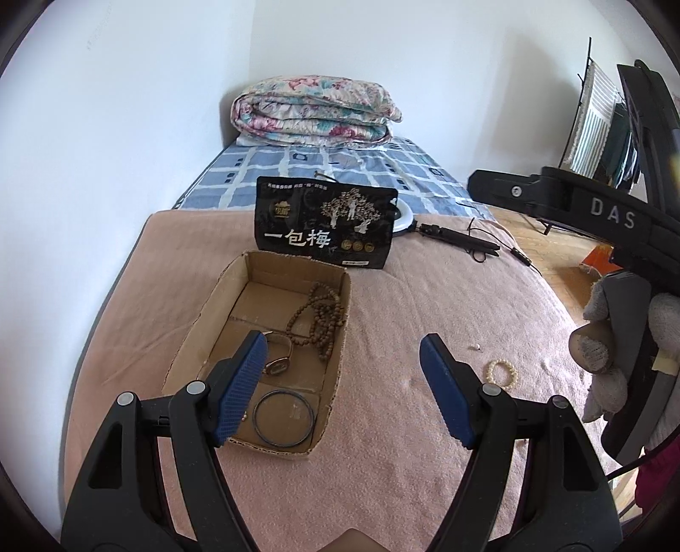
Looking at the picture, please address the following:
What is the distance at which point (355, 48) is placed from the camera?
1.13 metres

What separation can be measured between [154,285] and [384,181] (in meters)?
0.75

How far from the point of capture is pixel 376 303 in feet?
1.38

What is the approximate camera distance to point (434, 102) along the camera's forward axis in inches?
54.71

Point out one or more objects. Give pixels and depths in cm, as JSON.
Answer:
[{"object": "cardboard box", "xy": [200, 323], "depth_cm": 28.4}]

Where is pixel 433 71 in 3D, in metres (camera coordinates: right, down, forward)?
(0.586, -1.244, 1.242)

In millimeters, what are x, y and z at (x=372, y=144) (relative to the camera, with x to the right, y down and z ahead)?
(149, -578, 1123)

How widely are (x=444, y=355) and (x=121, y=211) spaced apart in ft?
1.89

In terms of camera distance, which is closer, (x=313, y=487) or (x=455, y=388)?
(x=455, y=388)

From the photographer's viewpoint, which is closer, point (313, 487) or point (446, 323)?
point (313, 487)

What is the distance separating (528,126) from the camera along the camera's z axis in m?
1.46

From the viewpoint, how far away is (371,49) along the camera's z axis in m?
1.14

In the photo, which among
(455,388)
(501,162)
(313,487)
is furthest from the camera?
(501,162)

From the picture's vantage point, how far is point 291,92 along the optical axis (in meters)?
0.87

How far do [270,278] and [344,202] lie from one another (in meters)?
0.17

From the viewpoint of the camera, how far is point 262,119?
94.1 cm

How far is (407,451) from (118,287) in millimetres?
527

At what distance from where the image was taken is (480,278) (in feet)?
1.66
